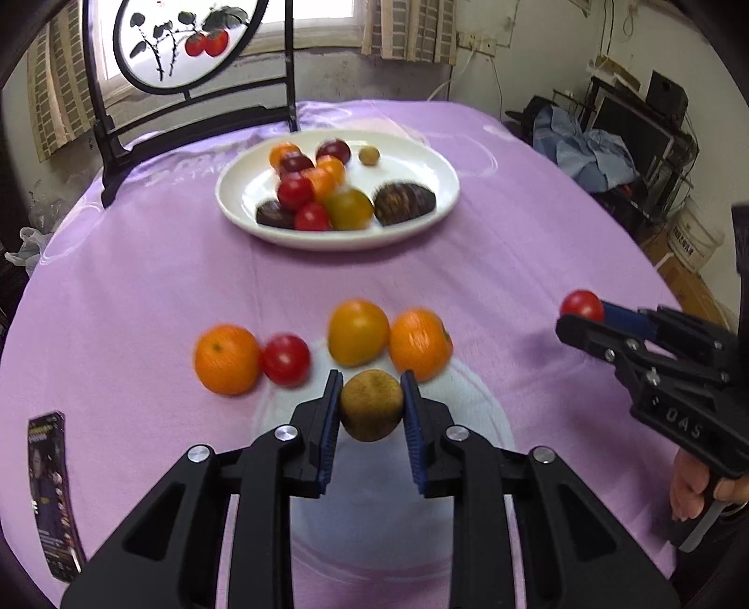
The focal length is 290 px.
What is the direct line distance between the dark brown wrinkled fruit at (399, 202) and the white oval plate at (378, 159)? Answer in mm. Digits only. 140
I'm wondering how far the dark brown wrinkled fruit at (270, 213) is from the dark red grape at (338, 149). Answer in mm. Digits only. 136
